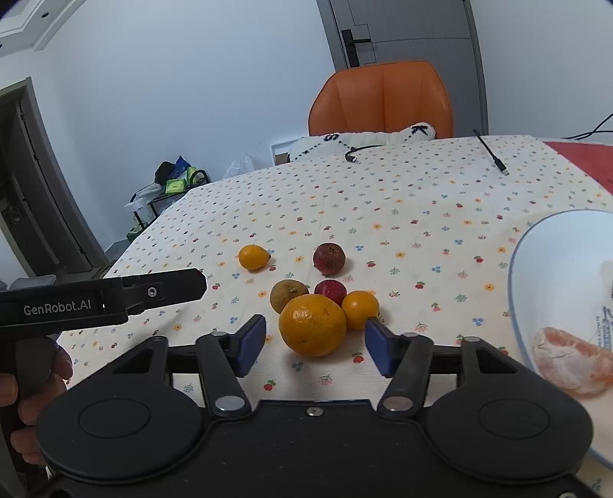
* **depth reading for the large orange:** 14.9 centimeters
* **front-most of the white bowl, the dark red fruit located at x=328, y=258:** The white bowl
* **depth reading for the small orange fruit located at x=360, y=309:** 16.9 centimeters
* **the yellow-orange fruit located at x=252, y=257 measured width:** 2.8 centimeters
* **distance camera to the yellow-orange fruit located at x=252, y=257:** 25.3 centimeters
